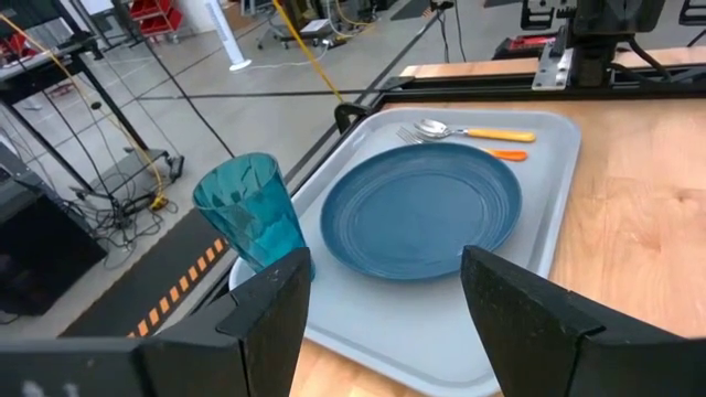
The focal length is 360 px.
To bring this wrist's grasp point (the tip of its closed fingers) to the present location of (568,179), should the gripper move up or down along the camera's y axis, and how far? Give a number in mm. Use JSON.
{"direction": "up", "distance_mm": 47}

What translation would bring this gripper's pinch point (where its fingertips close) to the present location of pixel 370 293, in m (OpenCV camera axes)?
(0.006, 0.085, 0.296)

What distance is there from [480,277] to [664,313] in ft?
1.084

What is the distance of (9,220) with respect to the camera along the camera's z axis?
180.7 centimetres

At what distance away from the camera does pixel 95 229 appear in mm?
2330

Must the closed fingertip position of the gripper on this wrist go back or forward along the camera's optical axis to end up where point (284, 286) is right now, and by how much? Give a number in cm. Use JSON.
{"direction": "back", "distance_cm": 3.3}

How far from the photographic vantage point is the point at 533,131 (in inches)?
21.62

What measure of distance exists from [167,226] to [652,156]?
2.409 meters

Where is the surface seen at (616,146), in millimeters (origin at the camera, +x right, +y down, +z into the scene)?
(353, -76, 480)

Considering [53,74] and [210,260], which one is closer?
[210,260]

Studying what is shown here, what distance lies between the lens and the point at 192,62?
5.183 m

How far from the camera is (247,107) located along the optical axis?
11.225ft

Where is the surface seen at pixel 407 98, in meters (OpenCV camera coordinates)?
(0.106, -0.211, 0.728)

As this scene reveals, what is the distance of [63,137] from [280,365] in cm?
422.5

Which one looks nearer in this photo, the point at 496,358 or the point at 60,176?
the point at 496,358

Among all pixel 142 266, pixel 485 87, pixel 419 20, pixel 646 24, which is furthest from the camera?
pixel 419 20

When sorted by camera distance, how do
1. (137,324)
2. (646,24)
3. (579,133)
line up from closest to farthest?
(646,24)
(579,133)
(137,324)

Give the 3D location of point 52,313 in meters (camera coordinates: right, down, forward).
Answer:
(-1.669, 0.616, 1.940)

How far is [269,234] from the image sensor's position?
0.371m

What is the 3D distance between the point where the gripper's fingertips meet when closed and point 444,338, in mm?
270

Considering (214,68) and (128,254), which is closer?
(128,254)

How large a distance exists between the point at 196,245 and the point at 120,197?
1007 mm

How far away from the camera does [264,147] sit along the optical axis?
8.902ft

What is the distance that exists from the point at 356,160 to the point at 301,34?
4.428 metres

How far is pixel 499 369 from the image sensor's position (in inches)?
3.33

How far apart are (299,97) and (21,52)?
187.8 cm

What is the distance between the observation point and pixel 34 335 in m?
1.850
